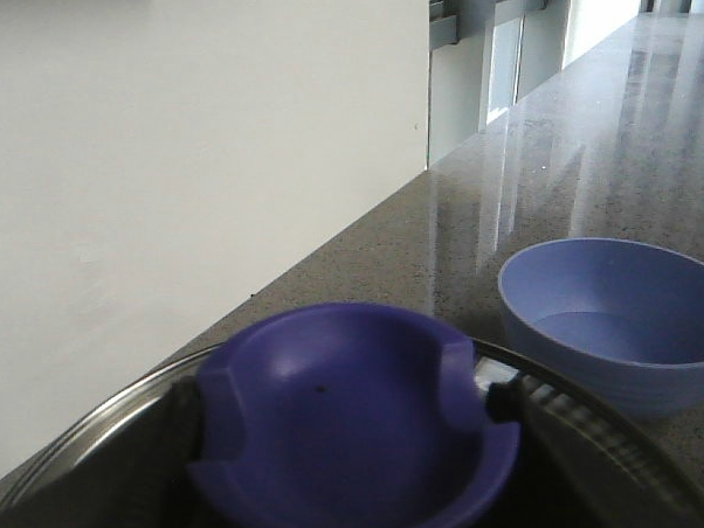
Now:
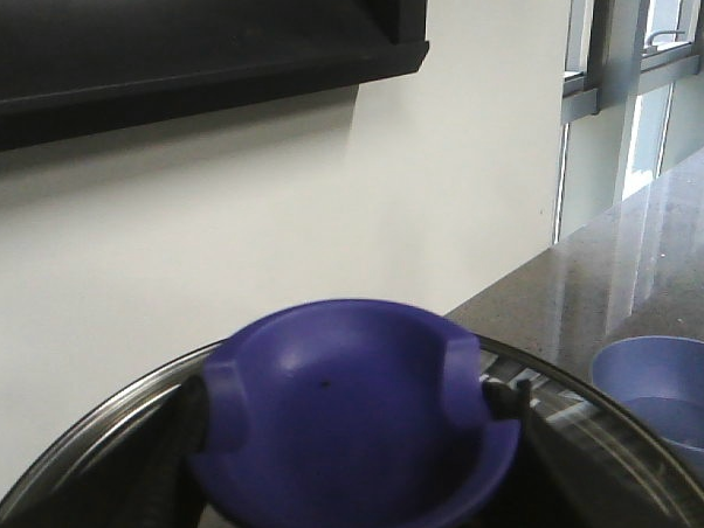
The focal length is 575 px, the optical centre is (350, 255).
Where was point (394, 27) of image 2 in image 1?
out of view
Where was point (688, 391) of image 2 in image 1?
[605, 301]
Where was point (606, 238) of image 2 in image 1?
[484, 156]
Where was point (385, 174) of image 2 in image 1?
[216, 53]
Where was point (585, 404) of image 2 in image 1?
moved
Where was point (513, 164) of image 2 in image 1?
[382, 61]
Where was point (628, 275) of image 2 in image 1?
[512, 189]
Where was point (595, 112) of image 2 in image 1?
[455, 42]
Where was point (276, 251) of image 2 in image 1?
[49, 157]
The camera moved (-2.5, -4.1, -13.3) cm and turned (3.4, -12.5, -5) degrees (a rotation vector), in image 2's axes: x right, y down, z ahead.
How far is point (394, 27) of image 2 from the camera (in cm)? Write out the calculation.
Match in image 1: out of view, so can't triangulate
Depth ~ 41.6 cm
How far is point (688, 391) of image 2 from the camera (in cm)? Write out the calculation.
Match in image 1: (605, 301)
Lens distortion: small
Corrected for the turn = (605, 301) rotated by (-3.4, 12.5, 5) degrees = (769, 376)
Shift in x = 769 - 688 = 81 px
Pixels from centre = 769 - 350 = 419 px
Depth = (focal length * move right - pixels from centre * move ahead) / shift = (575 * (-2.5) - 419 * (-13.3)) / 81 = (-1437.5 - (-5572.7)) / 81 = 4135.2 / 81 = 51.1 cm
